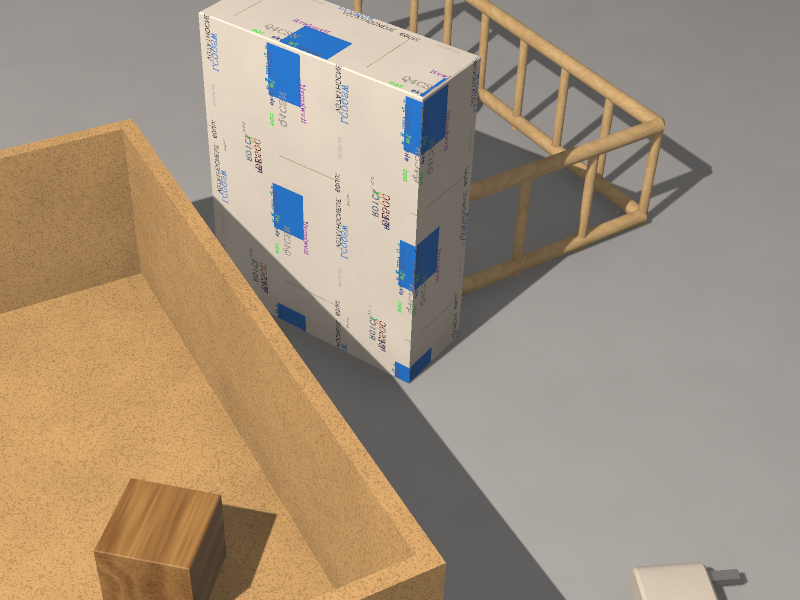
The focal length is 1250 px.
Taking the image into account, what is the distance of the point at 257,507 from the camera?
707mm

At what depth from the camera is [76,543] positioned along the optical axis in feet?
2.241

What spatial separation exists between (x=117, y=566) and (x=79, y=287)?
0.907 ft

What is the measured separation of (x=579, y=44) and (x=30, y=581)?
28.19 inches

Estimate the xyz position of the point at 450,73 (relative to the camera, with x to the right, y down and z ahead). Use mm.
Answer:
(28, -124, 680)

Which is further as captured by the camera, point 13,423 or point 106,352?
point 106,352

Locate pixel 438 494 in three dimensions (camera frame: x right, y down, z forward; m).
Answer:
(0.022, 0.113, 0.722)

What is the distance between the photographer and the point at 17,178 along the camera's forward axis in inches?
30.49

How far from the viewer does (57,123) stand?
1015mm

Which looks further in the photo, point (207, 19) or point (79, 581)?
point (207, 19)

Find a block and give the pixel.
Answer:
(161, 544)

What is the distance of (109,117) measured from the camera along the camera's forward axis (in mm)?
1025

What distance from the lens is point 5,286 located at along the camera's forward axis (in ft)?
2.680

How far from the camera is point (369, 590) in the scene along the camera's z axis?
20.57 inches

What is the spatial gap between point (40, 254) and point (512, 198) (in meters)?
0.353

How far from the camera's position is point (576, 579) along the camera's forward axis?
679 millimetres

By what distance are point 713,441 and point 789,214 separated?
0.263 meters

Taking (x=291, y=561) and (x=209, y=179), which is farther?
(x=209, y=179)
